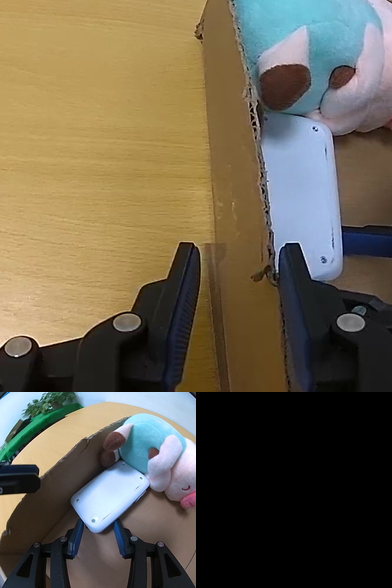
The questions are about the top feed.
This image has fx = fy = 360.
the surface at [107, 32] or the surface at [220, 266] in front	the surface at [220, 266]
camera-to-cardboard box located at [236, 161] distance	18 cm
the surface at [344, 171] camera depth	24 cm
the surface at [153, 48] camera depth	26 cm
